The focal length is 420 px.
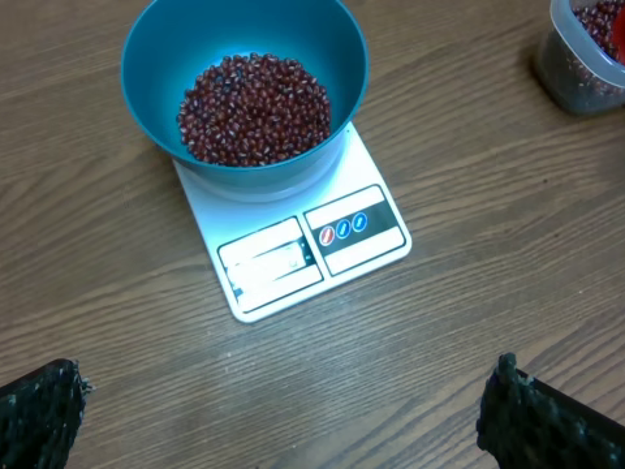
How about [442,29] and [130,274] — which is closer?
[130,274]

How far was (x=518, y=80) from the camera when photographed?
420 millimetres

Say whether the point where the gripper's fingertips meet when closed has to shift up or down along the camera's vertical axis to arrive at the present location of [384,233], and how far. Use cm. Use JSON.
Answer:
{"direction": "up", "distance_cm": 3.5}

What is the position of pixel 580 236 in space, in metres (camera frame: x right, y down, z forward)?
(0.227, 0.002, 0.370)

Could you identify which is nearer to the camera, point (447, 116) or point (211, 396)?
point (211, 396)

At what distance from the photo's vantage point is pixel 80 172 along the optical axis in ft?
1.17

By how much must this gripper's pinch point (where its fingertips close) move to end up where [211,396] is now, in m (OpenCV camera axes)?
(-0.068, 0.085, 0.212)

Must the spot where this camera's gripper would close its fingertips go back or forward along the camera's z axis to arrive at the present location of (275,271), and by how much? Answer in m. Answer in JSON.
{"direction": "forward", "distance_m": 0.228}

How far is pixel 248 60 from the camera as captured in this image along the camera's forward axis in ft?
1.15

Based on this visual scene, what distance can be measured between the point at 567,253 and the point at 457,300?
0.11 metres

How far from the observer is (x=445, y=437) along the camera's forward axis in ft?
1.02

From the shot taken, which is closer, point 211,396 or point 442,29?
point 211,396

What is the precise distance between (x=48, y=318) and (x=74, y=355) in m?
0.04

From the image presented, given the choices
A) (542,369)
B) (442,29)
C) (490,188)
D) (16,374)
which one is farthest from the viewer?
(442,29)

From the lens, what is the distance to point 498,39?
17.12 inches

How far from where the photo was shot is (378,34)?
427 mm

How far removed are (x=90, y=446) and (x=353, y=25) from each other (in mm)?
350

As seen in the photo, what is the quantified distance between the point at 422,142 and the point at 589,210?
0.505ft

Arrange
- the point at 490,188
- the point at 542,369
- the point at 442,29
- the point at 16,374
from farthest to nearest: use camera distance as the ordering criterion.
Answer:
the point at 442,29 > the point at 490,188 > the point at 542,369 > the point at 16,374

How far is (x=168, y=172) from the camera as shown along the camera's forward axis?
0.36 metres

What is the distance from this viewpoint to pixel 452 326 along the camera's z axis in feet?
1.10

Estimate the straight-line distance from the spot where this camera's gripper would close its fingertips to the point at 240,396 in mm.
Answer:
235

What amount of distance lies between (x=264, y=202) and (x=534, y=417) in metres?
0.27

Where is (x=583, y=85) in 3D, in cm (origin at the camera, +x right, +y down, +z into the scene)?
(22.9, -12.6, 36.8)

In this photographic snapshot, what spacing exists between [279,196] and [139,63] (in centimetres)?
13.6

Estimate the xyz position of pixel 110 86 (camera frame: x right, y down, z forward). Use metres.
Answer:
(-0.191, -0.140, 0.387)

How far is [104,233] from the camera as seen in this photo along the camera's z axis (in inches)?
13.41
